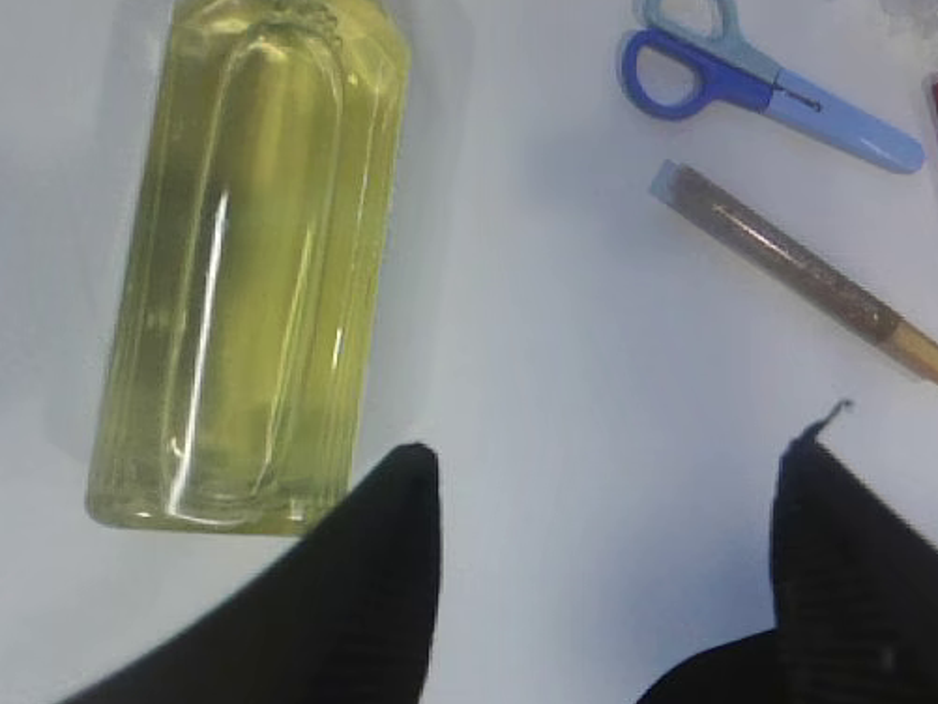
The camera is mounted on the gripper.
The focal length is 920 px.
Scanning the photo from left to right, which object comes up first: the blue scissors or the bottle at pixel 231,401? The bottle
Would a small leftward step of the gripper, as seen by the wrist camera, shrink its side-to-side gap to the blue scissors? No
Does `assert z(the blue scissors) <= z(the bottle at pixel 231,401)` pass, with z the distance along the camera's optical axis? No
